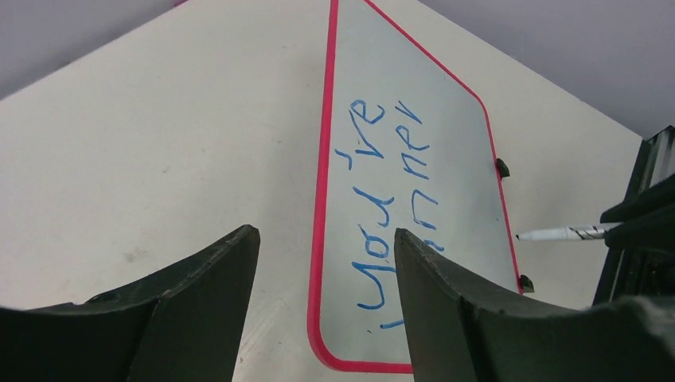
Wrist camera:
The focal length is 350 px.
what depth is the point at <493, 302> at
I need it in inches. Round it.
Around 3 inches
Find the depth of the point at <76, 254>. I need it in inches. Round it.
Around 13 inches
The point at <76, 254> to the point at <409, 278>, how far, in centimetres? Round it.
Around 36 centimetres
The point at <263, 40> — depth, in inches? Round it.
Around 21 inches
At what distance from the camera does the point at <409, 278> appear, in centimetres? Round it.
Around 12 centimetres
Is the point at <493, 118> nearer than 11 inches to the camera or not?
Nope
